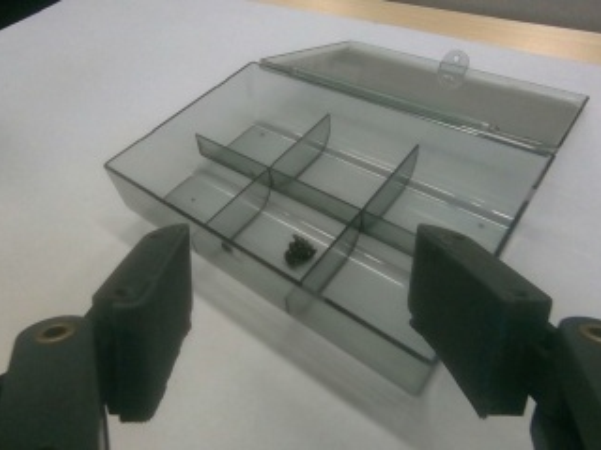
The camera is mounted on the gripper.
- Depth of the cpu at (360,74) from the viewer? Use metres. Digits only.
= no cpu visible
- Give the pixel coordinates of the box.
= (357,160)
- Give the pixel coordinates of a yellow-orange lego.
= not in frame
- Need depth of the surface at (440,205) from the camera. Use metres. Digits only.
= 0.236
